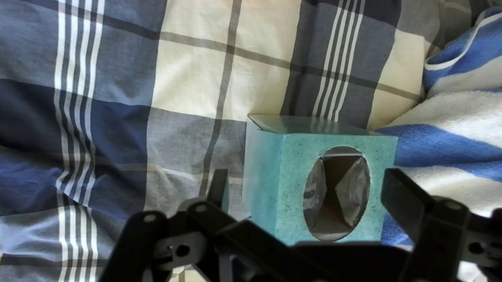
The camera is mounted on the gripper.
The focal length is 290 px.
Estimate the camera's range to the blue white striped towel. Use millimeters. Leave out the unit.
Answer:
370
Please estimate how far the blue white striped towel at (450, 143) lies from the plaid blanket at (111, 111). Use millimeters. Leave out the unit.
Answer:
413
